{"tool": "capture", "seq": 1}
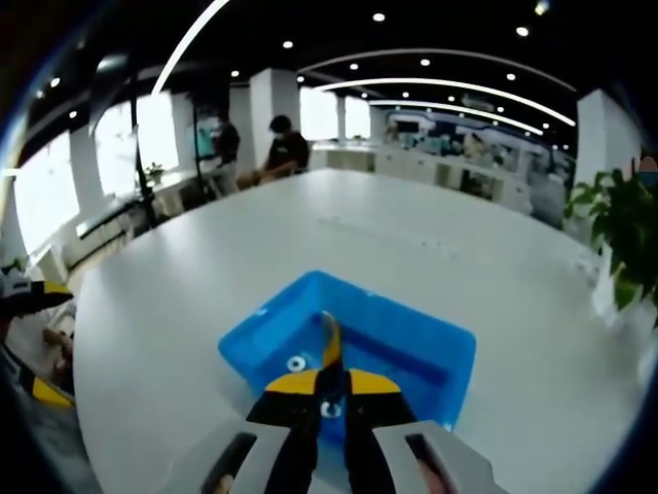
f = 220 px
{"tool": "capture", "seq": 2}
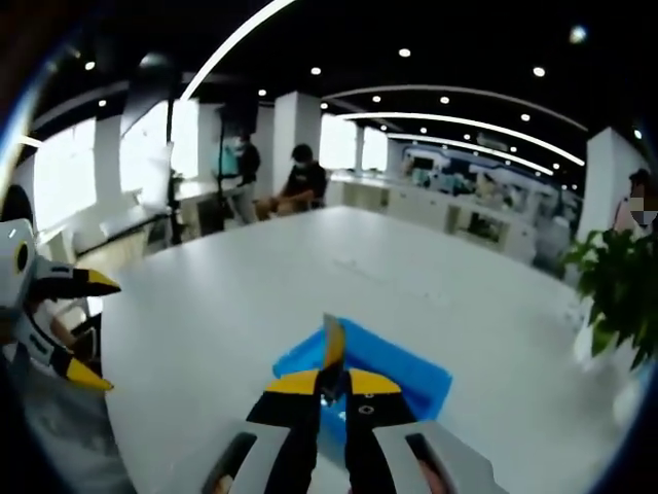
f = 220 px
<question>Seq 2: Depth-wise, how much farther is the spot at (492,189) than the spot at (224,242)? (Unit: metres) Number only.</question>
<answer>3.11</answer>
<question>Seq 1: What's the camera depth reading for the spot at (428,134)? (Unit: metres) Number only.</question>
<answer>4.03</answer>
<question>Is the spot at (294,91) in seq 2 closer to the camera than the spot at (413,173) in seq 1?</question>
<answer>No.</answer>
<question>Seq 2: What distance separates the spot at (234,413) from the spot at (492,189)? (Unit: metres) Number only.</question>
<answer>5.49</answer>
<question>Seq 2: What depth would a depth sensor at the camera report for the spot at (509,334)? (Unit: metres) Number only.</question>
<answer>0.31</answer>
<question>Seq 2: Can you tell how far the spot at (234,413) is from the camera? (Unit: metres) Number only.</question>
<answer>0.19</answer>
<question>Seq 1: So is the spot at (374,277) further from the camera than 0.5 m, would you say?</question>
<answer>No.</answer>
